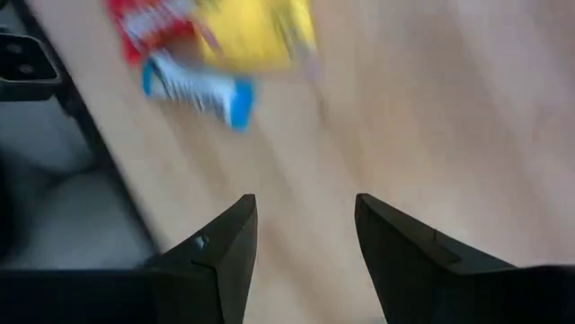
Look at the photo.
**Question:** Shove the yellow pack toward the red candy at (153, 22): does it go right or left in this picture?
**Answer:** left

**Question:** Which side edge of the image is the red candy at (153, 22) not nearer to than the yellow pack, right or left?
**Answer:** right

